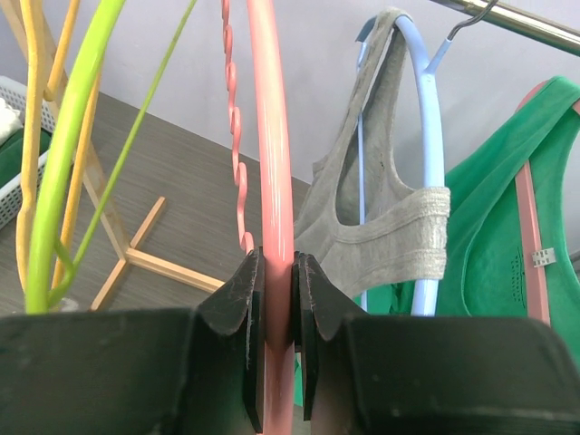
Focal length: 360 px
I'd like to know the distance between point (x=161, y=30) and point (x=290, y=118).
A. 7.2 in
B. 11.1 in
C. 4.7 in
B
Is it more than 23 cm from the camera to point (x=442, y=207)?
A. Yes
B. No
B
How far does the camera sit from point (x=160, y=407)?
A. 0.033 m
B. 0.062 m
A
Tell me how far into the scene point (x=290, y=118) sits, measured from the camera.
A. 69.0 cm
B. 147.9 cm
A
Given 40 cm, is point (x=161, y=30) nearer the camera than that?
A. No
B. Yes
A
